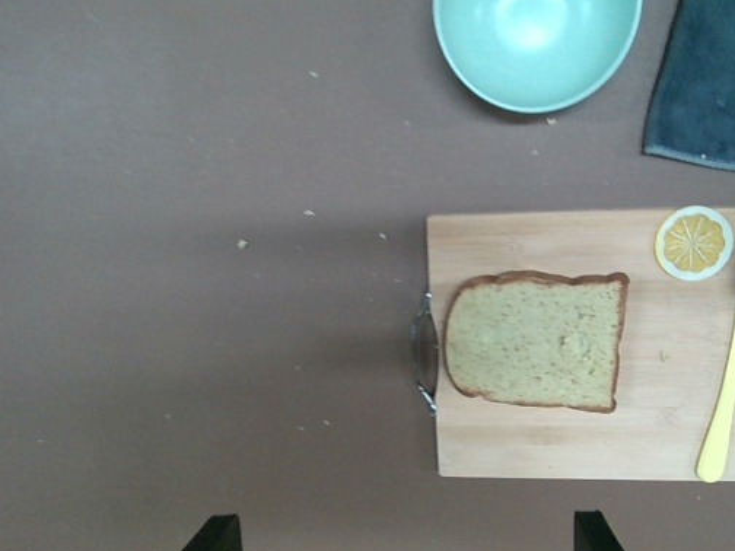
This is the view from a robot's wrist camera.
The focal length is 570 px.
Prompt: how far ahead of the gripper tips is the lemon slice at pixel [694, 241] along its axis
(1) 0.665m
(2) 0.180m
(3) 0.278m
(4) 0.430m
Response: 3

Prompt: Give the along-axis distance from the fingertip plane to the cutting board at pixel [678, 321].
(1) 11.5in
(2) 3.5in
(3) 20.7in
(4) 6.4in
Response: 1

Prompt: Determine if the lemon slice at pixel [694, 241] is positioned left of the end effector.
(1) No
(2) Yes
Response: 1

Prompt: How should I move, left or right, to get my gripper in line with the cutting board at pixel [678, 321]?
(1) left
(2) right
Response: 2

